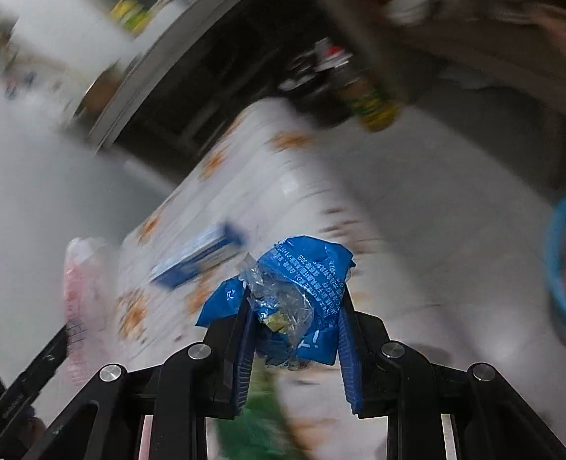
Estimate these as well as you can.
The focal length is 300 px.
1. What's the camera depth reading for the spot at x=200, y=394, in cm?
6 cm
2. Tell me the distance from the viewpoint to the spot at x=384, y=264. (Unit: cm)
27 cm
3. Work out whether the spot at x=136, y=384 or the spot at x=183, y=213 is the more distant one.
the spot at x=183, y=213
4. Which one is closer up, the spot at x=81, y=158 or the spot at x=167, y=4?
the spot at x=81, y=158
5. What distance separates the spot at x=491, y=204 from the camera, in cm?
62 cm
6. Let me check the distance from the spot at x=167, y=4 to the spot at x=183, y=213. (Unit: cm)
127 cm
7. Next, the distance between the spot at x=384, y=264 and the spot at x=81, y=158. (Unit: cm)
111 cm
